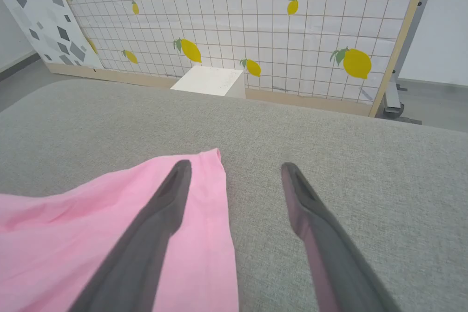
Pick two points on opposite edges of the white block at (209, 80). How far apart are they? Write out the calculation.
True span: about 21.8 cm
Opposite edges: (182, 77), (244, 84)
Span in pixels = sqrt((244 - 182)^2 + (84 - 77)^2) = 62 px
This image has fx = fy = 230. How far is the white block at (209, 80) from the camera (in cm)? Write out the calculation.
Distance from the camera = focal length * true span / span in pixels = 230 * 21.8 / 62 = 80.9 cm
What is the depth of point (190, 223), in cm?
19.0
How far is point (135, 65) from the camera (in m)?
0.987
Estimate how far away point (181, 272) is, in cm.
16.6
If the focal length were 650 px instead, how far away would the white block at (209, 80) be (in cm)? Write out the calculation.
Distance from the camera = focal length * true span / span in pixels = 650 * 21.8 / 62 = 228.5 cm
